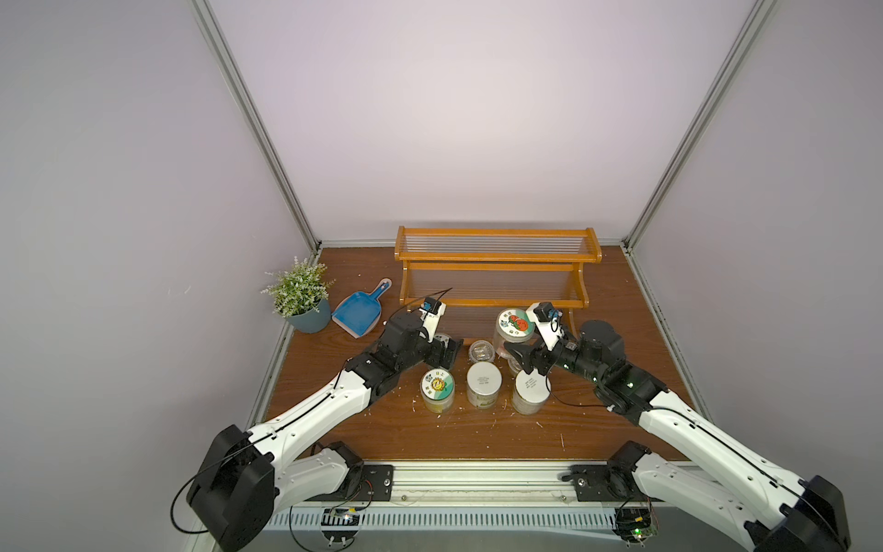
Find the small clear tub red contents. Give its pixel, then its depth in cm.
(480, 350), 89.3 cm
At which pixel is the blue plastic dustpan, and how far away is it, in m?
(358, 313), 1.048 m
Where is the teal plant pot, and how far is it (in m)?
(314, 320), 0.915 m
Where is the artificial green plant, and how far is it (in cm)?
(299, 289), 89.0 cm
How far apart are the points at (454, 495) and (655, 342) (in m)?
0.71
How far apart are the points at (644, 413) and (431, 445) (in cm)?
49.3
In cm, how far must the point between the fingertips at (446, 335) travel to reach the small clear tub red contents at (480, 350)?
12.6
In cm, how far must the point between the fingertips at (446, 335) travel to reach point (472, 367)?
10.3
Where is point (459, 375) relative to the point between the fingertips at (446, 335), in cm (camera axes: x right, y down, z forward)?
3.2, 9.9, 0.1
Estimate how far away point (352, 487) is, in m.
0.67
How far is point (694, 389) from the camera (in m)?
0.93
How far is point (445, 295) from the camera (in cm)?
68.9
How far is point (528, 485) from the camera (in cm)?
76.1
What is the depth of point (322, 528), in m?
0.71
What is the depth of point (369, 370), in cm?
59.5
